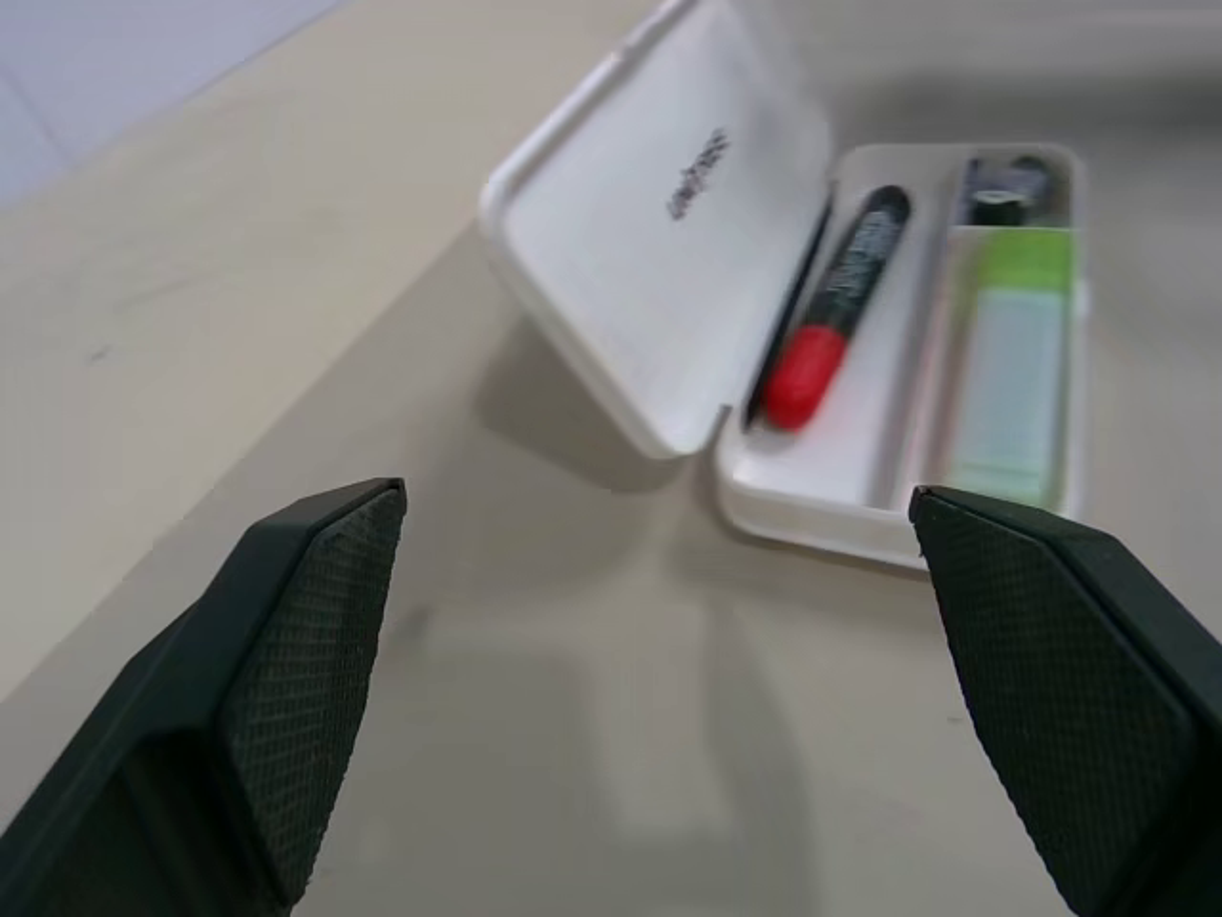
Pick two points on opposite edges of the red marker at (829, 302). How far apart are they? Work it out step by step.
Real size ≈ 1.6 cm
Edge pixels: (813, 294), (859, 317)
Size in the image = √((859 − 813)² + (317 − 294)²) = 51 px
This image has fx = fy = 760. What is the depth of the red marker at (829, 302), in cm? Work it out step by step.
Depth = focal length × real size / size in the image = 760 × 1.6 / 51 = 23.8 cm
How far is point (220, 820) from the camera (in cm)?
6.0
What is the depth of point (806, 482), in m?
0.211
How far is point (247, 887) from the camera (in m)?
0.064
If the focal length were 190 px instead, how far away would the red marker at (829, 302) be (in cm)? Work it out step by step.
Depth = focal length × real size / size in the image = 190 × 1.6 / 51 = 6.0 cm
